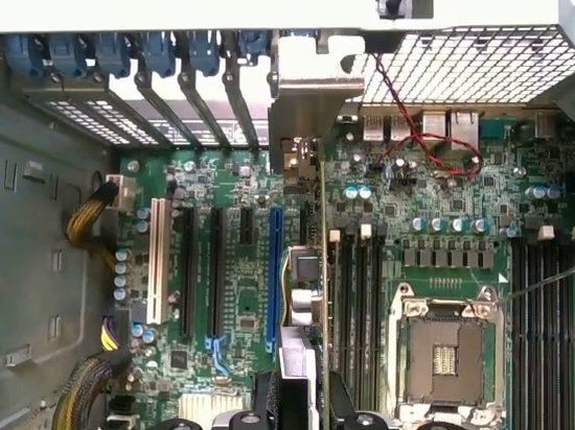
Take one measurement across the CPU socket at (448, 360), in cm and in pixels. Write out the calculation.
Real size ~ 7.6 cm
Endpoints: (388, 360), (503, 361)
Apparent size = sqrt((503 - 388)**2 + (361 - 360)**2) = 115 px
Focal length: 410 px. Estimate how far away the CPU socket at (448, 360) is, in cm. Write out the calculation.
Distance = focal length * real size / apparent size = 410 * 7.6 / 115 = 27.1 cm
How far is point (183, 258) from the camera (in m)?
0.29
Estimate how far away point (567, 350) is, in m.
0.27
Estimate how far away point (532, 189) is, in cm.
27.4
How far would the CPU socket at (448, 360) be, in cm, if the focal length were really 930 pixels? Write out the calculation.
Distance = focal length * real size / apparent size = 930 * 7.6 / 115 = 61.5 cm
